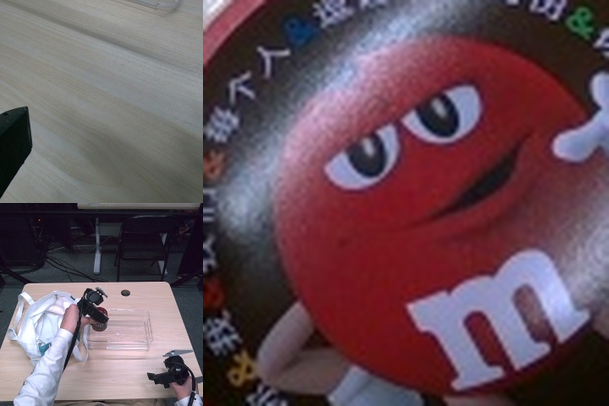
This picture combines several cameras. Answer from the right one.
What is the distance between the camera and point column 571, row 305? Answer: 0.086 m
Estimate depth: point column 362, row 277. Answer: 0.086 m
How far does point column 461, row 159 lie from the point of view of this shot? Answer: 0.086 m
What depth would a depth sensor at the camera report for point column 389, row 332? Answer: 0.085 m
